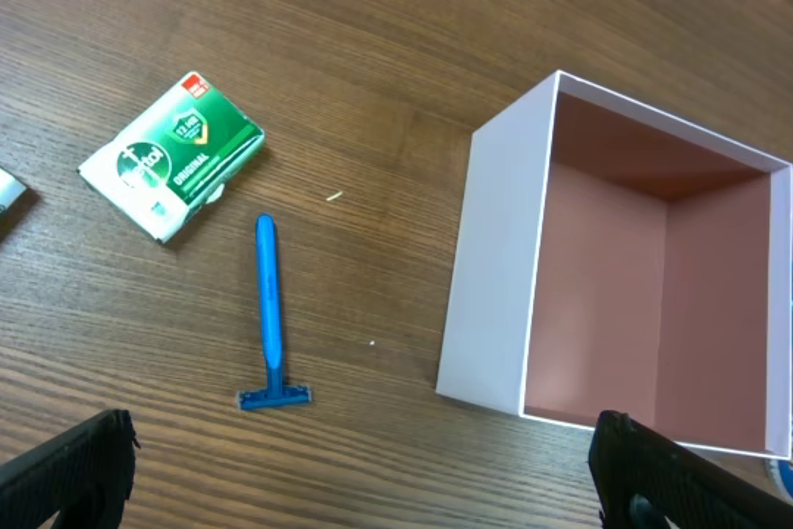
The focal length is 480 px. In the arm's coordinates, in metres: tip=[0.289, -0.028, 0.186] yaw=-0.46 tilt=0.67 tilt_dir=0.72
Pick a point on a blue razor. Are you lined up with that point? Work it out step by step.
Blue razor: pixel (278, 396)
Going straight down, the gripper lands at: (266, 373)
Error right in the picture ≈ 0.006 m
Error up in the picture ≈ -0.013 m
Picture right, in the arm's axes = (cos(yaw), sin(yaw)) = (cos(-0.46), sin(-0.46)) = (0.896, -0.444)
Picture up, in the arm's axes = (-sin(yaw), cos(yaw)) = (0.444, 0.896)
Move = error right · picture right + error up · picture up = 0.006 · (0.896, -0.444) + (-0.013) · (0.444, 0.896) = (0.000, -0.014) m
Goal = tip + move = (0.289, -0.028) + (0.000, -0.014) = (0.289, -0.042) m
Distance to move = √(0.000² + (-0.014)²) = 0.014 m
Lined up (within 0.02 m)? 0.014 < 0.02, so yes
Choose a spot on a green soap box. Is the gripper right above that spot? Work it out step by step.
Green soap box: pixel (169, 160)
Going straight down, the gripper lands at: (266, 373)
Error right in the picture ≈ -0.059 m
Error up in the picture ≈ 0.115 m
Picture right, in the arm's axes = (cos(yaw), sin(yaw)) = (cos(-0.46), sin(-0.46)) = (0.896, -0.444)
Picture up, in the arm's axes = (-sin(yaw), cos(yaw)) = (0.444, 0.896)
Move = error right · picture right + error up · picture up = -0.059 · (0.896, -0.444) + 0.115 · (0.444, 0.896) = (-0.002, 0.129) m
Goal = tip + move = (0.289, -0.028) + (-0.002, 0.129) = (0.287, 0.101) m
Distance to move = √((-0.002)² + 0.129²) = 0.129 m
Lined up (within 0.02 m)? 0.129 ≥ 0.02, so no
